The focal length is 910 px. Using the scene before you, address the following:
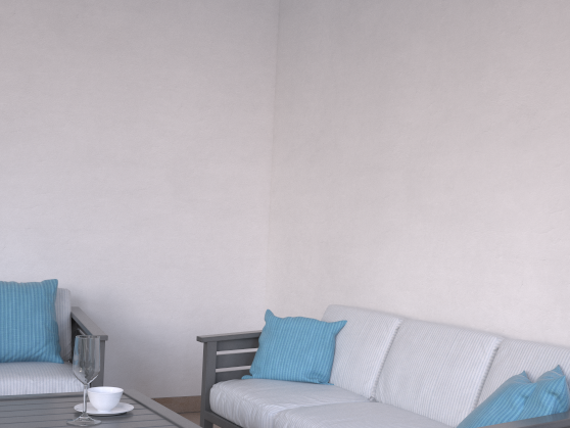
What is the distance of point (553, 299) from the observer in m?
3.44

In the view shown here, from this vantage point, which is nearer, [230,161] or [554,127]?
[554,127]

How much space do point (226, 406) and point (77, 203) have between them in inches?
64.5

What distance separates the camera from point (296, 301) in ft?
17.4

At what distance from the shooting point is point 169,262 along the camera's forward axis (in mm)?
5384

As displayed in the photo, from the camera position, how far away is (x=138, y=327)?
5298 millimetres

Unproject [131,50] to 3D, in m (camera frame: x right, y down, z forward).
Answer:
(-0.87, -0.93, 5.27)

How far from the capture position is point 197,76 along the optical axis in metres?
5.45

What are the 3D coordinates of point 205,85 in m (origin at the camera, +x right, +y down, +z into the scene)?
(-0.47, -0.77, 5.48)

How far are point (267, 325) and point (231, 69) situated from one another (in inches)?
71.6

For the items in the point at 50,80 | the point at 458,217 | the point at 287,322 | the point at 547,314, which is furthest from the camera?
the point at 50,80

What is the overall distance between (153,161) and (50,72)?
75 centimetres

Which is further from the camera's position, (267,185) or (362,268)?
(267,185)

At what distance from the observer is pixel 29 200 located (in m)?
5.02

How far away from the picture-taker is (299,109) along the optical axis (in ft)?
17.7

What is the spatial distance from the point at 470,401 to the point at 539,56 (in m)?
1.39

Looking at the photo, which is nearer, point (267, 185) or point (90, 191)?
point (90, 191)

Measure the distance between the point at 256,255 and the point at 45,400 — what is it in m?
2.44

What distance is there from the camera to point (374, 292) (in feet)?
15.0

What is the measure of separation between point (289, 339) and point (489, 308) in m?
1.03

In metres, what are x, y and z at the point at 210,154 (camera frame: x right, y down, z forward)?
(-0.44, -0.35, 5.50)

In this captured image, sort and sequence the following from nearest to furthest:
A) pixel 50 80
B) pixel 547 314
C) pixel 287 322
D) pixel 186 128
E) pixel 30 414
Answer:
pixel 30 414
pixel 547 314
pixel 287 322
pixel 50 80
pixel 186 128

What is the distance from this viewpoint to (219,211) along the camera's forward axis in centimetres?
552
